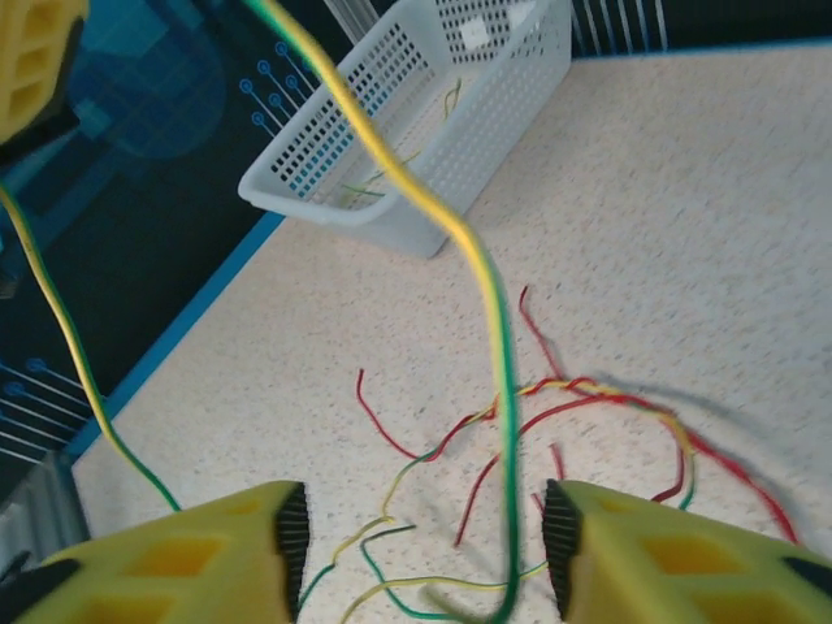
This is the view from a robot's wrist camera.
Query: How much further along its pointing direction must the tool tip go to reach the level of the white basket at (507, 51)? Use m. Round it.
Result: 0.40 m ahead.
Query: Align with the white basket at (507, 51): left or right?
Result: Right for the white basket at (507, 51).
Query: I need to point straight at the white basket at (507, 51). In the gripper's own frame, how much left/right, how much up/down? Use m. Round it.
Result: It's 0.07 m to the right and 0.08 m up in the gripper's frame.
